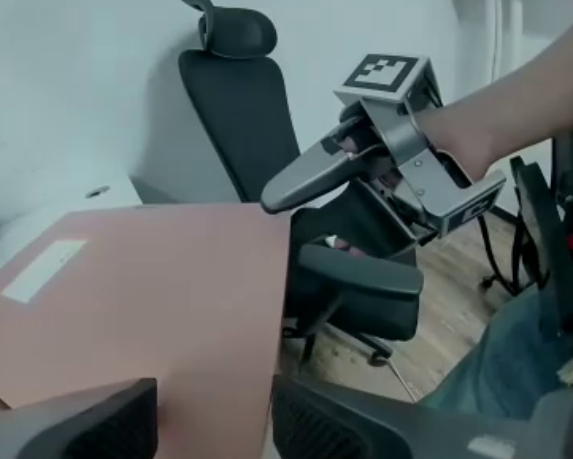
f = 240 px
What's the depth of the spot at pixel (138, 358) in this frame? approximately 9.0 centimeters
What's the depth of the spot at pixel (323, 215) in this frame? approximately 25.9 centimeters
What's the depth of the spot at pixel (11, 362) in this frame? approximately 6.5 centimeters
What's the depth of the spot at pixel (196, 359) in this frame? approximately 9.7 centimeters
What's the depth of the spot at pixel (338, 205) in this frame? approximately 25.3 centimeters
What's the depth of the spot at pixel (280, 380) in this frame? approximately 9.1 centimeters
